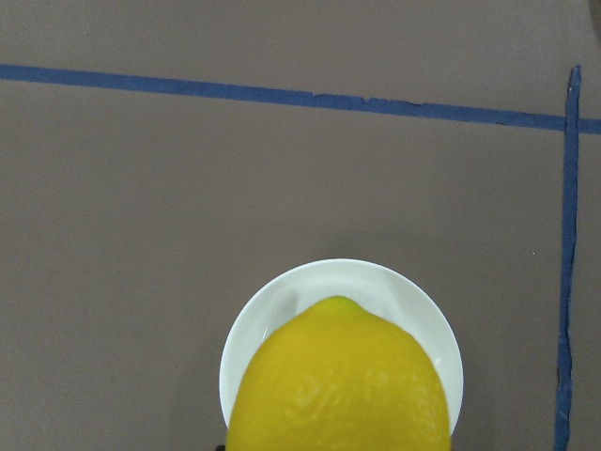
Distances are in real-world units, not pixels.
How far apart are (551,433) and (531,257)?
0.105 meters

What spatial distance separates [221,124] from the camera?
276mm

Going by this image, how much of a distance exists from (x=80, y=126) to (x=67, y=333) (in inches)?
5.05

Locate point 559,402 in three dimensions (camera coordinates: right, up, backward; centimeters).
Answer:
(15.5, -10.5, -26.0)

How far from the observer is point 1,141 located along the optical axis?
0.273m

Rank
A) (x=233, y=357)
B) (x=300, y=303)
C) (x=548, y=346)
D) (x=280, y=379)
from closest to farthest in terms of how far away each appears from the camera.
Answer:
1. (x=280, y=379)
2. (x=233, y=357)
3. (x=300, y=303)
4. (x=548, y=346)

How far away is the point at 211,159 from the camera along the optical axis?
274 millimetres

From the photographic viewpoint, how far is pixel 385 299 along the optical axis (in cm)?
24.3

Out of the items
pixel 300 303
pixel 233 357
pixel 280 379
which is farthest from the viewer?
pixel 300 303

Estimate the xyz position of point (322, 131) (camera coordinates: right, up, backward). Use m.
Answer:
(0.014, 0.061, -0.276)

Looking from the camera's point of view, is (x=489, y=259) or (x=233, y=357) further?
(x=489, y=259)

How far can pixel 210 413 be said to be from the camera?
0.261 meters

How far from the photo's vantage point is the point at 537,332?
265 millimetres

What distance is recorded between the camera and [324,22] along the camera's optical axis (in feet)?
0.928

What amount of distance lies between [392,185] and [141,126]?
0.532ft

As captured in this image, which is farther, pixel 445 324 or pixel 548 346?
pixel 548 346

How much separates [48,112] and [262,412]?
22.9 cm

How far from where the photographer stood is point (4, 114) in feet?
0.901

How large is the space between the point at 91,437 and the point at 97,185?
15.2 cm

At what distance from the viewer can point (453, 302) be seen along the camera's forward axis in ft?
0.872

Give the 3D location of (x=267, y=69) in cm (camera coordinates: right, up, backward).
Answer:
(-2.1, 10.2, -28.0)

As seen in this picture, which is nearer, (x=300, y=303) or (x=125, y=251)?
(x=300, y=303)

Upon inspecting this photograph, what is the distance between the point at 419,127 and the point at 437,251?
0.079 m
